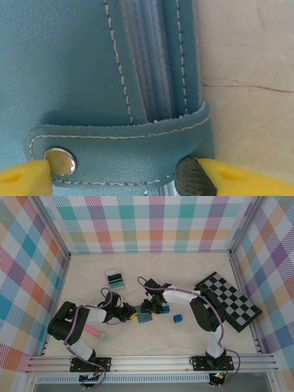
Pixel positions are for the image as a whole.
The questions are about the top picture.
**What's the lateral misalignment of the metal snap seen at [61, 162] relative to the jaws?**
left by 0.016 meters

